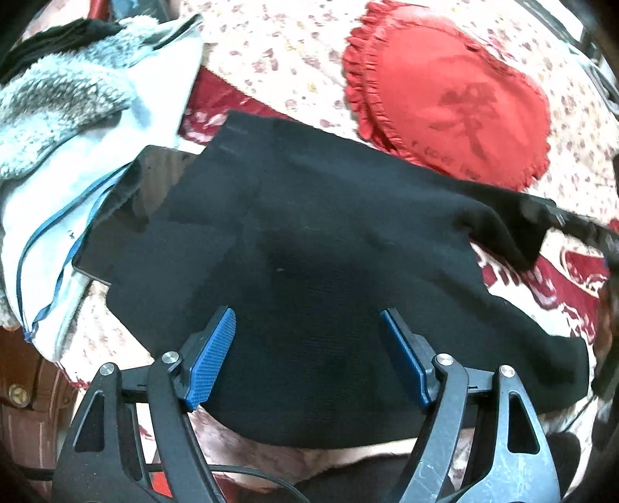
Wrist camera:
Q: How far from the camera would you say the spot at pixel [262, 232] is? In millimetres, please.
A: About 172 millimetres from the camera.
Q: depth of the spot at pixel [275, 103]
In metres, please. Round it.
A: 0.38 metres.
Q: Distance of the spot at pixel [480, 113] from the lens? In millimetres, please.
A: Around 246 millimetres.
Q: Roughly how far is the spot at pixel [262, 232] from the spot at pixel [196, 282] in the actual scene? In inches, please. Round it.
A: Close to 2 inches.
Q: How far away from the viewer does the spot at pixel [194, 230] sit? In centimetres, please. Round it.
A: Close to 16 centimetres.
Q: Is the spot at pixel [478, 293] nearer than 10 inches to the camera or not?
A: yes
